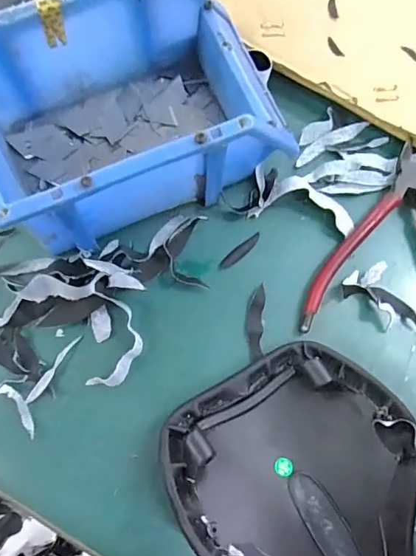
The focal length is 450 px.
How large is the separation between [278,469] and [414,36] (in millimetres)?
307

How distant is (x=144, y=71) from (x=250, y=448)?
0.262 meters

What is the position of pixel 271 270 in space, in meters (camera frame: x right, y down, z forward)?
(0.042, -0.004, 0.301)

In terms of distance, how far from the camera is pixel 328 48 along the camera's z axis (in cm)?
32.9

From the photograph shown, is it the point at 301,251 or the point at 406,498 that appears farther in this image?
the point at 301,251

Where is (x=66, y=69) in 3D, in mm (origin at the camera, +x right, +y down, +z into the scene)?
(-91, -132, 303)

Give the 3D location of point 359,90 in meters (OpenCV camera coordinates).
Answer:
(0.103, -0.126, 0.321)

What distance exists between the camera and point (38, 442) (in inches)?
10.31

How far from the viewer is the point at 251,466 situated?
0.793 feet

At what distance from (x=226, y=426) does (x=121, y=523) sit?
0.277 ft

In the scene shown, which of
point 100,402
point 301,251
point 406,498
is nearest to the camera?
point 406,498

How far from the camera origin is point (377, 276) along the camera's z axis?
0.946 ft

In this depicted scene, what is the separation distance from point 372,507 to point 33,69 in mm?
324

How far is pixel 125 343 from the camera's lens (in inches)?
11.20

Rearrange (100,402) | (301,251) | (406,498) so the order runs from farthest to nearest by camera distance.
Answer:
1. (301,251)
2. (100,402)
3. (406,498)

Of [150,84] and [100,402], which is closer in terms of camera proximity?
[100,402]

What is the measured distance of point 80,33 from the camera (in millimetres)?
287

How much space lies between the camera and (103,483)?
0.256 m

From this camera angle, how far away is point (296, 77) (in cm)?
32.8

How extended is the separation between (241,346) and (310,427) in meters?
0.065

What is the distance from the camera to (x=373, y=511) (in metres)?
0.229

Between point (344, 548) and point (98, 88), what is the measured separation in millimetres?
331
